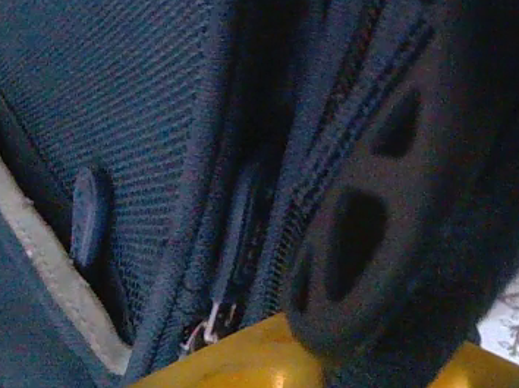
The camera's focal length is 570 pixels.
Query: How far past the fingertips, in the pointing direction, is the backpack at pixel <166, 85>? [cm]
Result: Approximately 5.1 cm.
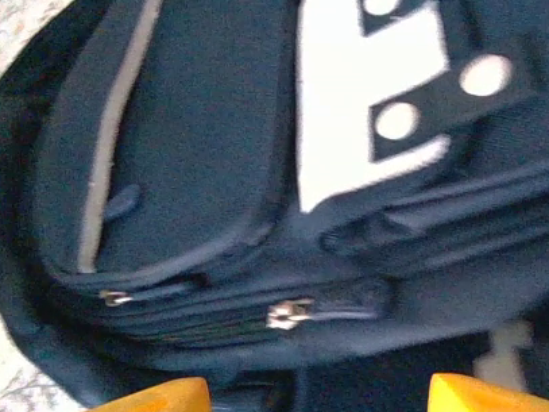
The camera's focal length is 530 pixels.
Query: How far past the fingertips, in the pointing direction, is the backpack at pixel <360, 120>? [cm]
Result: Approximately 11.5 cm.
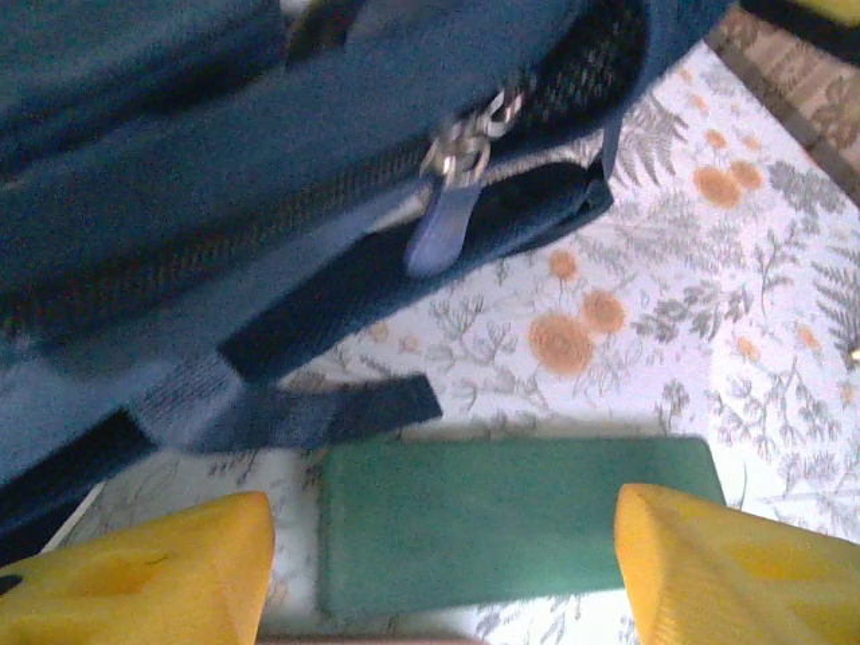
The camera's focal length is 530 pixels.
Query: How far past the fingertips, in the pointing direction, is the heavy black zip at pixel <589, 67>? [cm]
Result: Approximately 3.0 cm.
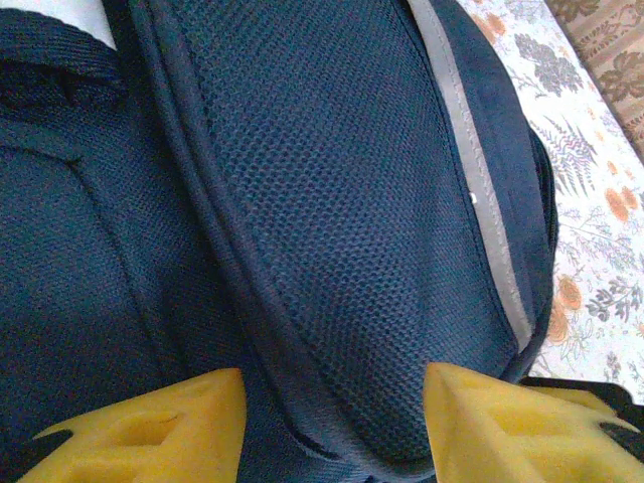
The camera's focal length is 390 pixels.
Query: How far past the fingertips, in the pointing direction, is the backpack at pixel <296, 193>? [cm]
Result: Approximately 1.8 cm.
